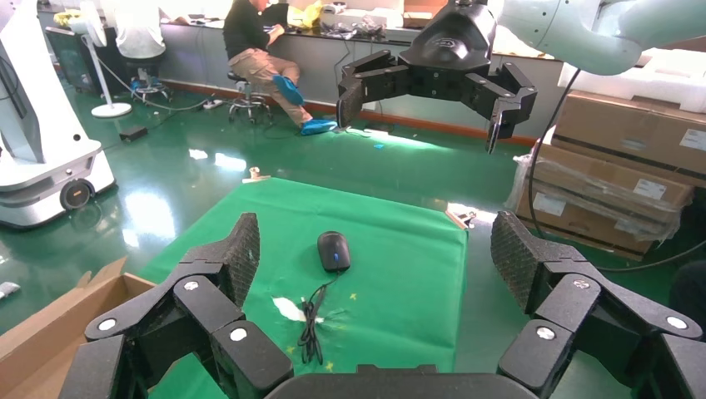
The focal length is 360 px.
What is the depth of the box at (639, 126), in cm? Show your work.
Physical size ≈ 32.1 cm
Opposite edges: (627, 167), (647, 100)
Apparent size = √((647 − 627)² + (167 − 100)²) = 70 px
Depth = focal length × physical size / apparent size = 360 × 32.1 / 70 = 165.1 cm
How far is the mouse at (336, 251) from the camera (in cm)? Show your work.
Physical size ≈ 6.0 cm
Opposite edges: (320, 254), (348, 249)
Apparent size = √((348 − 320)² + (254 − 249)²) = 28 px
Depth = focal length × physical size / apparent size = 360 × 6.0 / 28 = 77.1 cm
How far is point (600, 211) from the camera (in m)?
1.93
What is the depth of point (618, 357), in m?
0.10
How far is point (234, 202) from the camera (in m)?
0.92
